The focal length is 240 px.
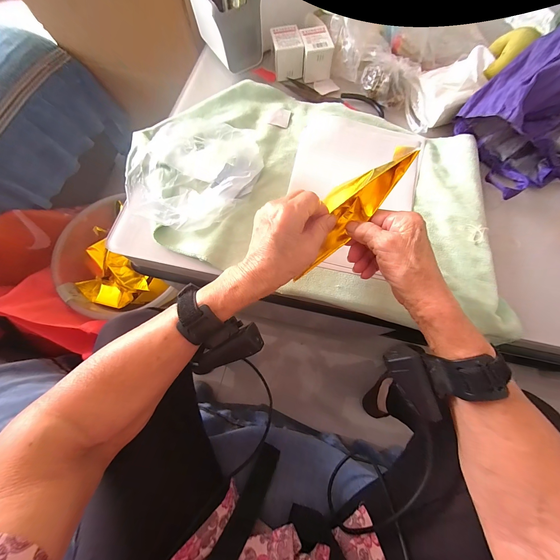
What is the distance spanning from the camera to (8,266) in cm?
64.3

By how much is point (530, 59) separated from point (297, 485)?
29.38 inches

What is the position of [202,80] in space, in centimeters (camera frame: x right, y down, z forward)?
(-16.8, -43.3, 51.6)

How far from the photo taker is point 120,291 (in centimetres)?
67.4

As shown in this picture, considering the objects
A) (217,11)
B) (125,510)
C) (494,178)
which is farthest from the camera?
(217,11)

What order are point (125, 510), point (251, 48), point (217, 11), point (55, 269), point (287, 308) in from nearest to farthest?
1. point (125, 510)
2. point (217, 11)
3. point (251, 48)
4. point (55, 269)
5. point (287, 308)

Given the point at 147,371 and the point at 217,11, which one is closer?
the point at 147,371

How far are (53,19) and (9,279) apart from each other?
0.700 m

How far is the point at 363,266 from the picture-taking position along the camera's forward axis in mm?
282

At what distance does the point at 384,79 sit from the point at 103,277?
0.800 m

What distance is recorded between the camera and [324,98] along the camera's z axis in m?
0.440

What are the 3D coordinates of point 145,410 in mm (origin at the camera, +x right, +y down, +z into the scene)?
(-137, 133, 242)

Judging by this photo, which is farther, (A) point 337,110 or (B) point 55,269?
(B) point 55,269

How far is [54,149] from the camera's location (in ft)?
2.198

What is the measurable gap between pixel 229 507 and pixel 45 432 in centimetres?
25.1

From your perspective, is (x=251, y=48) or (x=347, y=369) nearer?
(x=251, y=48)

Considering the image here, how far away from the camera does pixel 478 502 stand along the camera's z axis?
0.222 metres

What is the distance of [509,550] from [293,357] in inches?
44.29

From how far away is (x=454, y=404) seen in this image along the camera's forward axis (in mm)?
232

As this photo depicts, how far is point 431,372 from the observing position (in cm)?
23.0

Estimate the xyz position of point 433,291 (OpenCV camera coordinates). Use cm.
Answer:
(13.7, 1.0, 21.3)

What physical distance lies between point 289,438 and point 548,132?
65.0cm

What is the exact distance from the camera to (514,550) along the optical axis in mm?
197
